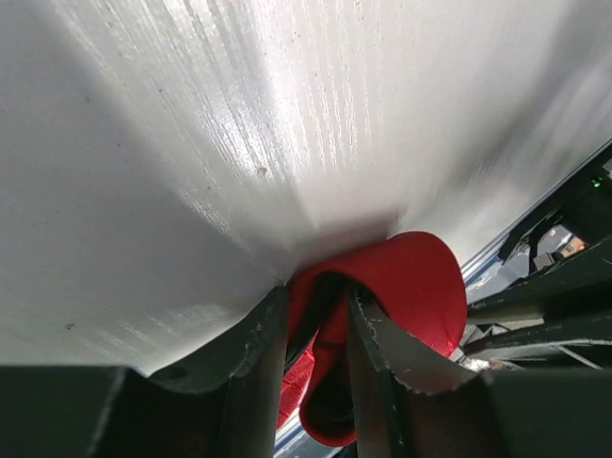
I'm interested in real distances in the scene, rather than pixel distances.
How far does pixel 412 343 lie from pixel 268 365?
1.29 inches

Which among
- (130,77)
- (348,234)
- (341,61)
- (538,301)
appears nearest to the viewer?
(130,77)

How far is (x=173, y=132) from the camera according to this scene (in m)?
0.08

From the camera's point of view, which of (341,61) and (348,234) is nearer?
(341,61)

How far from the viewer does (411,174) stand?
153mm

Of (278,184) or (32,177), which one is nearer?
(32,177)

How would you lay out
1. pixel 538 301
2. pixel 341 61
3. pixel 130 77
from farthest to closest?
pixel 538 301, pixel 341 61, pixel 130 77

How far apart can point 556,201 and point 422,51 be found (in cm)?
33.6

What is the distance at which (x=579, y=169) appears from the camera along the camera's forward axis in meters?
0.38

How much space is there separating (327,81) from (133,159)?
45mm

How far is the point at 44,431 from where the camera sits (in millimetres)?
30

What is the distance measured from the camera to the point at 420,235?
17.0 cm

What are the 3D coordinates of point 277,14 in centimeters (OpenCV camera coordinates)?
(-0.5, -3.7, 7.3)

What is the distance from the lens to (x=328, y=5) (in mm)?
79

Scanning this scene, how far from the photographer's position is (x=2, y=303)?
0.254ft

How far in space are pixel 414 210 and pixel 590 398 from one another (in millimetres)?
153

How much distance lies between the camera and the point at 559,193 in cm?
37.8

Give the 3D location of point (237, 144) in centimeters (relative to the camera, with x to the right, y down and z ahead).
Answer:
(-1.4, -1.8, 8.8)

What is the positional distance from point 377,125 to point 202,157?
0.178 feet

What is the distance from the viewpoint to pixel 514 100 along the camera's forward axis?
0.17 metres

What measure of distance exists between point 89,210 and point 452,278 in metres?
0.13

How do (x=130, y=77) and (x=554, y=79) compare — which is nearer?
(x=130, y=77)

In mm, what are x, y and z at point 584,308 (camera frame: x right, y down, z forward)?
(119, 34, 172)
